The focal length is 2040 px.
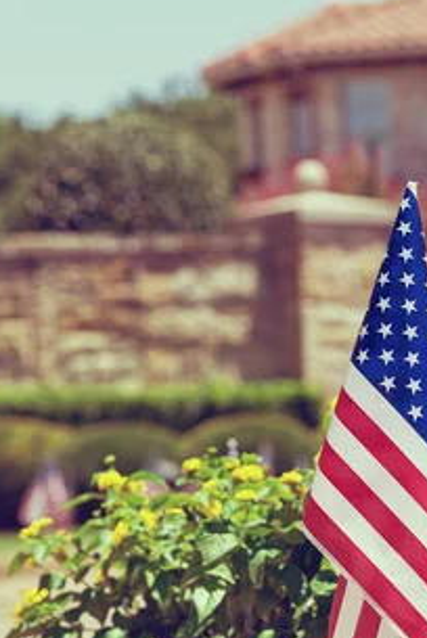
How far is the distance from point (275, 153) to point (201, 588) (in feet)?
91.2

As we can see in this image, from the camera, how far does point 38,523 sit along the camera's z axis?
7084mm

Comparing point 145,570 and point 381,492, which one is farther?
point 145,570

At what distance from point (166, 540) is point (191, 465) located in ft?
0.90

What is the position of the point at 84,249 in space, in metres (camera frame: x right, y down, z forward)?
(-1.43, -0.77, 22.70)

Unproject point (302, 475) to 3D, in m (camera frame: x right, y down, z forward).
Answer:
(0.30, 0.54, 6.98)

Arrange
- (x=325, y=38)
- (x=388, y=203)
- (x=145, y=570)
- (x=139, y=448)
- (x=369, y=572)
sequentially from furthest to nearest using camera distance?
1. (x=325, y=38)
2. (x=388, y=203)
3. (x=139, y=448)
4. (x=145, y=570)
5. (x=369, y=572)

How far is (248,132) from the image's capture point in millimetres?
35669

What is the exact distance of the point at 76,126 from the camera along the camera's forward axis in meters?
24.6

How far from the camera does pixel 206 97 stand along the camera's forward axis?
5953 cm

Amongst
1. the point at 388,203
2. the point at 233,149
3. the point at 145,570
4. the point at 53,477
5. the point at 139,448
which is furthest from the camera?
the point at 233,149

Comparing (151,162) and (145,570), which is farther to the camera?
(151,162)

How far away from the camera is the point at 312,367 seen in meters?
22.8

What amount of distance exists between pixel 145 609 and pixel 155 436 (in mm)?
13798

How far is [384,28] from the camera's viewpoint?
109ft

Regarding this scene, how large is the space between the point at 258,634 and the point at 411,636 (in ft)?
5.31

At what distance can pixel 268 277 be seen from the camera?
23318mm

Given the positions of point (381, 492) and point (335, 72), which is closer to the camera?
point (381, 492)

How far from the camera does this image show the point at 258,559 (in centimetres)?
669

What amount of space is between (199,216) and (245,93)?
1155cm

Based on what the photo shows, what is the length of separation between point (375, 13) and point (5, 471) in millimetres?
15607

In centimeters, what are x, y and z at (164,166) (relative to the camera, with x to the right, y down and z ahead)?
(-57, -178, 2384)

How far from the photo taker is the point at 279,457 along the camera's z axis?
20.8 metres
